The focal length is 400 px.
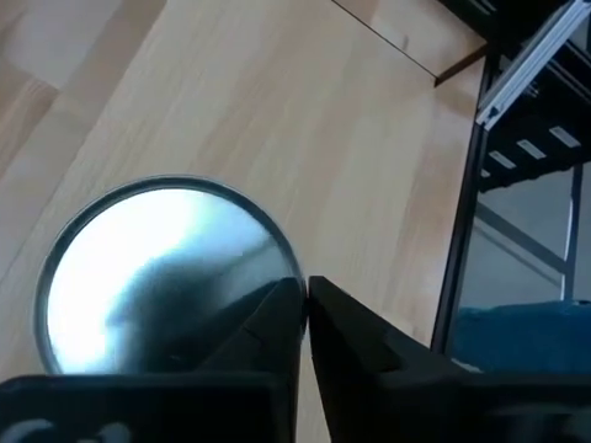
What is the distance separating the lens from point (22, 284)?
164mm

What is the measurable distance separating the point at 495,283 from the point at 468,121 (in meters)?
1.459

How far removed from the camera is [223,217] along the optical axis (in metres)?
0.116

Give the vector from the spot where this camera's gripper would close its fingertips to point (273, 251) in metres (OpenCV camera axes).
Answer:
(-0.008, -0.011, 0.008)

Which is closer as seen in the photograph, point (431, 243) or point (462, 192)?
point (431, 243)

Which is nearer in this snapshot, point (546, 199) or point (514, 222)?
point (514, 222)

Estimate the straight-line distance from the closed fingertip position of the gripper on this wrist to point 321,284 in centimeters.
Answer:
1.2

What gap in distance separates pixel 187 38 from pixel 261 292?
179 mm

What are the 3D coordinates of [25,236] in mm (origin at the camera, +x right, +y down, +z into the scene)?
(-148, 8, 206)

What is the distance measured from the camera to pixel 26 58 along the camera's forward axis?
8.87 inches

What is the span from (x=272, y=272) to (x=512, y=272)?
1.882 m

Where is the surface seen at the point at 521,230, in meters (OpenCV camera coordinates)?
(1.000, 0.042, 1.841)

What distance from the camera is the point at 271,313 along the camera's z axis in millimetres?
80

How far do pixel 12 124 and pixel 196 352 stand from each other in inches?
7.71

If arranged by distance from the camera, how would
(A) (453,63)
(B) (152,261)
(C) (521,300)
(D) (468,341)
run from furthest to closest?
(C) (521,300), (D) (468,341), (A) (453,63), (B) (152,261)

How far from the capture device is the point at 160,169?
0.205 meters

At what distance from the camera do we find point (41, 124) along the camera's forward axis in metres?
0.222

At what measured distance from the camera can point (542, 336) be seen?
2.475 ft

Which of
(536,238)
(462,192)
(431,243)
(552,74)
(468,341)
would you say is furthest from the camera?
(536,238)

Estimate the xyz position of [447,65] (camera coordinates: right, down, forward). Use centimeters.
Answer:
(15.4, -15.9, 41.8)

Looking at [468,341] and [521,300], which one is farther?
[521,300]

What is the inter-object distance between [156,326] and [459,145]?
1.207 feet

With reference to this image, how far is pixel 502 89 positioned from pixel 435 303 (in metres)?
0.232

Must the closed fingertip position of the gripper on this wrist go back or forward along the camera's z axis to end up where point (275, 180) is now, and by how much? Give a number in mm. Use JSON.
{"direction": "forward", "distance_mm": 127}

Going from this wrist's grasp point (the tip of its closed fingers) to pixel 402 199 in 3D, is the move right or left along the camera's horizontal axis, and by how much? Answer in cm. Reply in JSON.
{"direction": "right", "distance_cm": 7.1}

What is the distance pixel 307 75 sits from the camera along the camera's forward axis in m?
0.265

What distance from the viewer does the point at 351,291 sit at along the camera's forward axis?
0.245 meters
